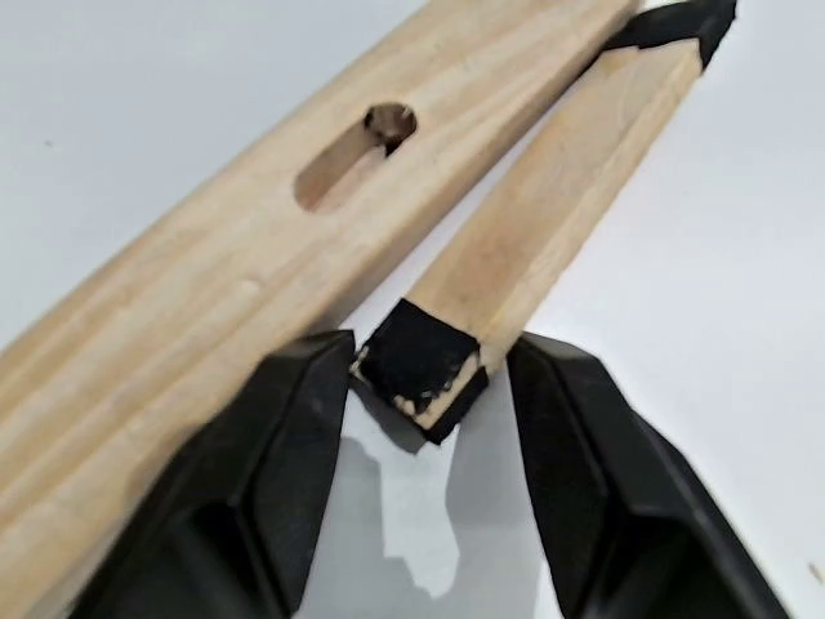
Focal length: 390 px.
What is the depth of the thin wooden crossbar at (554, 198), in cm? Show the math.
Actual size ≈ 2.7 cm
Opposite edges: (514, 166), (592, 228)
Apparent size = √((592 − 514)² + (228 − 166)²) = 100 px
Depth = focal length × actual size ÷ apparent size = 390 × 2.7 ÷ 100 = 10.5 cm
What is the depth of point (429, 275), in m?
0.099
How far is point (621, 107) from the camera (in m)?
0.110
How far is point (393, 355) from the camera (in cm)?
9.0
